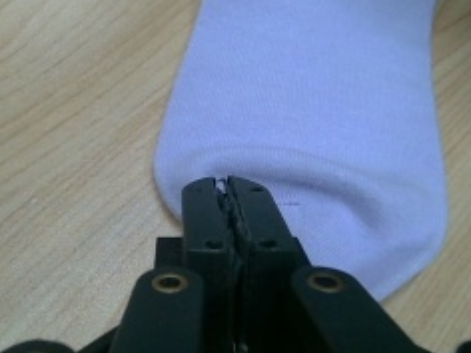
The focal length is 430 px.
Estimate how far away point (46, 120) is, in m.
0.125
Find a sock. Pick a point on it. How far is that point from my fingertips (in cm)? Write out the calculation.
Where the fingertips would meet: pixel (212, 218), depth ≈ 11.4 cm
Sock: pixel (304, 114), depth ≈ 13.2 cm
Ahead = object depth − fingertip depth = 13.2 − 11.4 = 1.8 cm
Right of the fingertips ≈ 3.0 cm
Down from the fingertips ≈ -3.0 cm
Straight-line distance = √(ahead² + right² + down²) = √(1.8² + 3.0² + (-3.0)²) = 4.6 cm
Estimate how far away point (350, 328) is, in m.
0.059
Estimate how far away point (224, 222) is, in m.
0.084
